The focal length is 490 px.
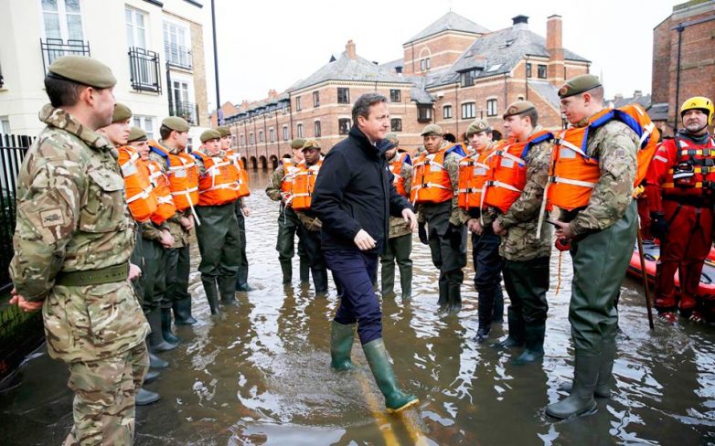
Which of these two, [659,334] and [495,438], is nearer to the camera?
[495,438]

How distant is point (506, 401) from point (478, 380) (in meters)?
0.44

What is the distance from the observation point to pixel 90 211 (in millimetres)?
2664

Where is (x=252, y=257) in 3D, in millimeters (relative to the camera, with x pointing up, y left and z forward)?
(-762, 2325, 10797)

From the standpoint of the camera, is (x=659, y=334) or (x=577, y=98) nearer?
(x=577, y=98)

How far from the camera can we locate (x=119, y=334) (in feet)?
9.10

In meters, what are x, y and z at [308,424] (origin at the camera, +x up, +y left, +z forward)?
(-1.55, 0.38, 3.74)

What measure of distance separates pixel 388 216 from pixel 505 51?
156ft

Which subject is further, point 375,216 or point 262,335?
point 262,335

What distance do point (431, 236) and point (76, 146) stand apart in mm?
5193

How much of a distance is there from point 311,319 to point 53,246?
4.24m

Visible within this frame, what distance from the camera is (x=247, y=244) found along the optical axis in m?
12.4

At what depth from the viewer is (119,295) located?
9.22 feet

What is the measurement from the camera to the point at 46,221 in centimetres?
245

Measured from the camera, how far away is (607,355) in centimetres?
390

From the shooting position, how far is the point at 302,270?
8.42 metres

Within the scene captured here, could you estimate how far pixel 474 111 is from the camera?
156 ft

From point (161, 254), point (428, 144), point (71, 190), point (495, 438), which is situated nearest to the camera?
point (71, 190)

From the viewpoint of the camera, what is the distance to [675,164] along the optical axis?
5898 millimetres

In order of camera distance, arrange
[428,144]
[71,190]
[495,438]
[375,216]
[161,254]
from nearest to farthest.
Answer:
[71,190] < [495,438] < [375,216] < [161,254] < [428,144]

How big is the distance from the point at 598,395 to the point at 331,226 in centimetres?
263

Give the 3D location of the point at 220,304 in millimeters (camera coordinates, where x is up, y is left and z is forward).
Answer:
(-1214, 2028, 7211)

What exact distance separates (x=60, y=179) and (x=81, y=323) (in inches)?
31.2
